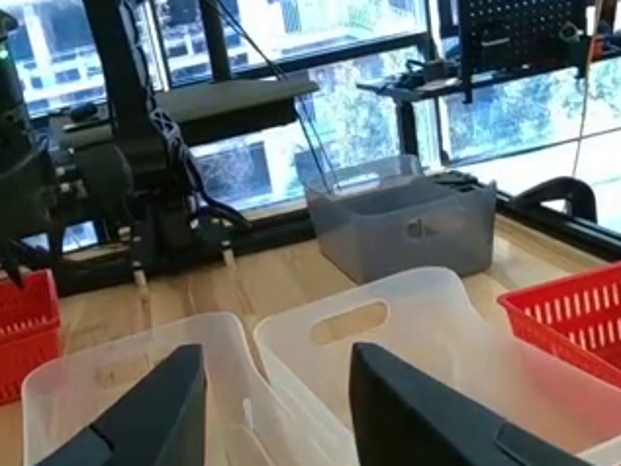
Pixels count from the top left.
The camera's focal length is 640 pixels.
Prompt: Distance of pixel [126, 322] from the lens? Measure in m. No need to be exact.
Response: 0.61 metres.

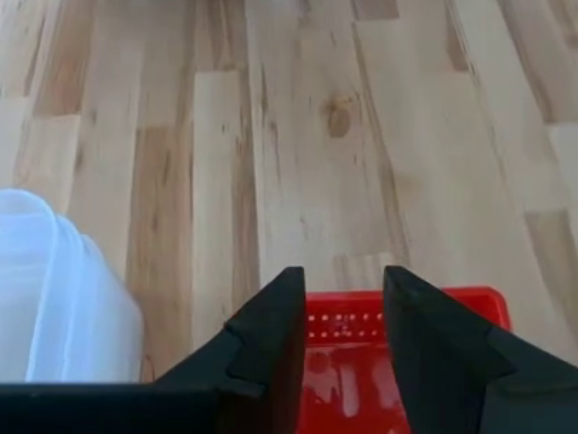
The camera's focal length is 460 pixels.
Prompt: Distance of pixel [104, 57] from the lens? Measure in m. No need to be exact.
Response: 0.38 metres.

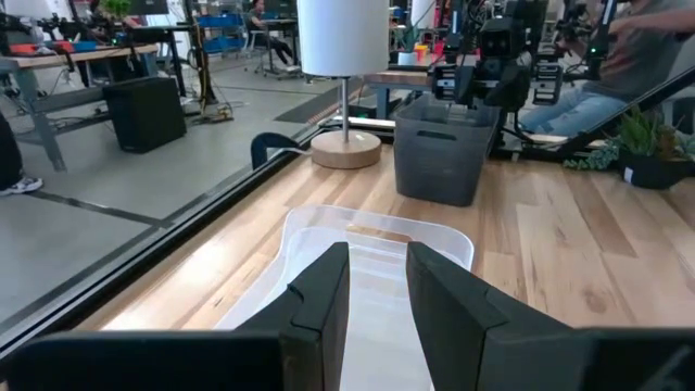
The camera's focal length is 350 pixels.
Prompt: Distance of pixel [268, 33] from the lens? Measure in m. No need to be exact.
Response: 5.16 metres.

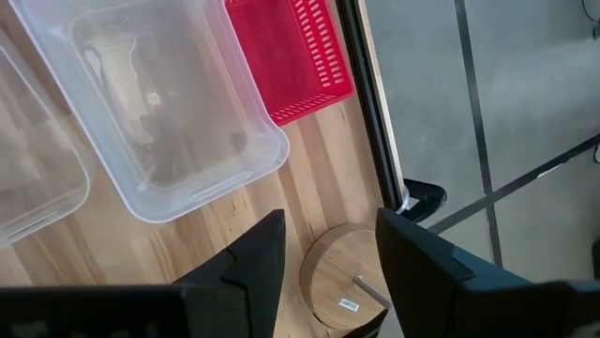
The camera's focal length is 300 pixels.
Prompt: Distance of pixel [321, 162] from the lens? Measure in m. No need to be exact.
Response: 0.41 metres.

